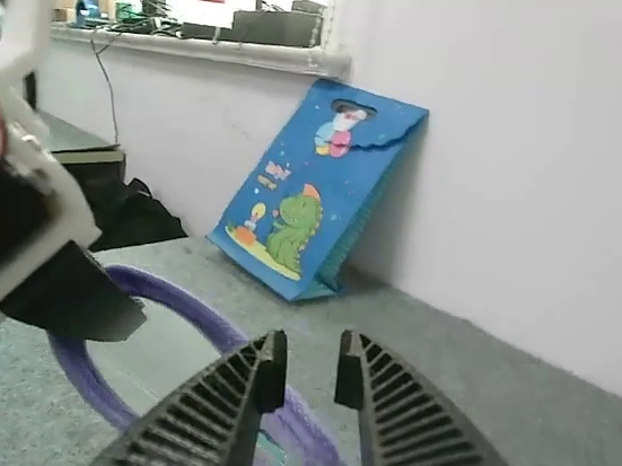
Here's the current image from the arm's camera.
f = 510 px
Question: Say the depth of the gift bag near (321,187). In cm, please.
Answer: 60.3 cm, roughly.

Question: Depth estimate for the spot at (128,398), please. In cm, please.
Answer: Depth: 39.4 cm.

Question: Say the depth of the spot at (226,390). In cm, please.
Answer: About 10.3 cm from the camera.

